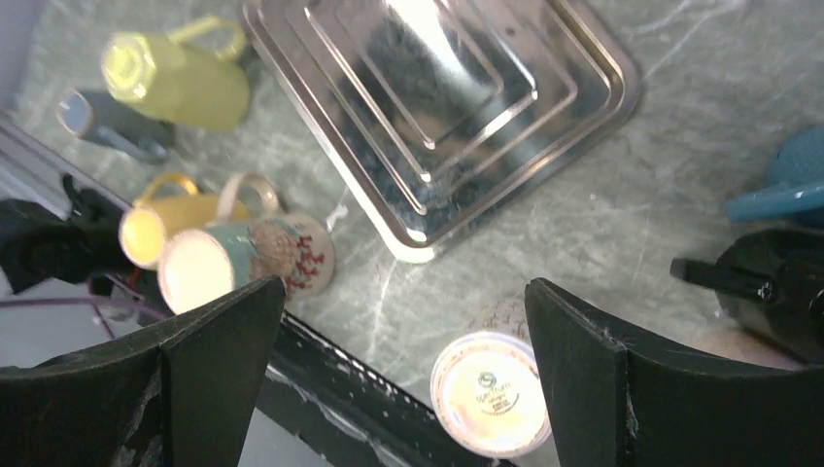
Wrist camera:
Q1. If this photo were printed across a two-page spread, which page would the blue mug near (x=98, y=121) be on, left or right? Answer in JSON.
A1. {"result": "left"}

Q2. To line up the gripper with the blue mug, which way, left or right, should the blue mug be moved in the camera's view? Answer in JSON.
A2. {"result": "right"}

